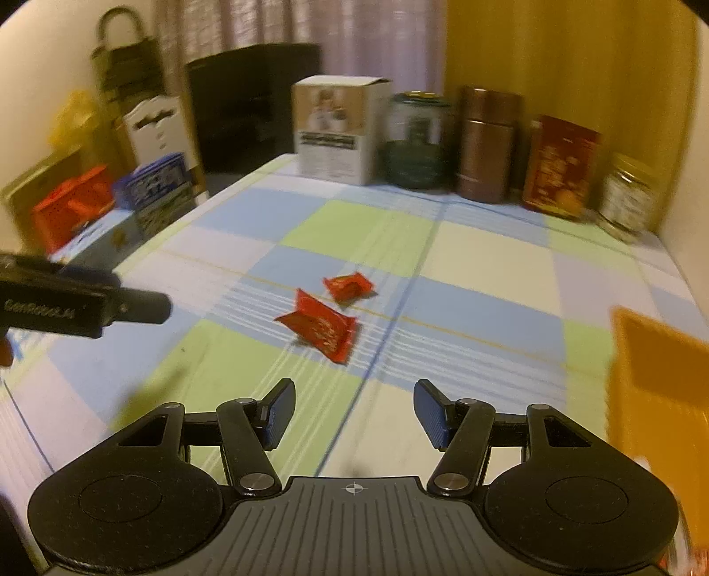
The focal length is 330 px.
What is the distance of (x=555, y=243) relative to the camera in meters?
0.41

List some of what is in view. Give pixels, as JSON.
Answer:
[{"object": "orange tray", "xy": [655, 380]}]

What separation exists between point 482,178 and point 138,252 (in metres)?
0.55

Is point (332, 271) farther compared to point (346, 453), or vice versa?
point (332, 271)

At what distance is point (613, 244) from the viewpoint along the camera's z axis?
0.42m

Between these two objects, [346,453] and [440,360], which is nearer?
[346,453]

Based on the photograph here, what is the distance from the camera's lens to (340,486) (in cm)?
5.7

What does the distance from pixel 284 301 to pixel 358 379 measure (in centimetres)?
11.8

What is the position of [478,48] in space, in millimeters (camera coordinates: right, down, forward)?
(221, -450, 418)

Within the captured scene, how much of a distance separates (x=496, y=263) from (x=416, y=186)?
225 mm

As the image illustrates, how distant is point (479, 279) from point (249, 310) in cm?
25.0

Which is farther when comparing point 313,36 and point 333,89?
point 313,36

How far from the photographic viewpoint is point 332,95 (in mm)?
458

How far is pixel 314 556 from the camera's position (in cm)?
4.0

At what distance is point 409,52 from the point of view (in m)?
1.07

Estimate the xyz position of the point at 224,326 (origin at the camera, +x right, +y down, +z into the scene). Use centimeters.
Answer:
(-12.3, 1.9, 30.4)

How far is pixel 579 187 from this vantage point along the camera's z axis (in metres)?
0.42

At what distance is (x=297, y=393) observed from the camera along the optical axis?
25.0 cm
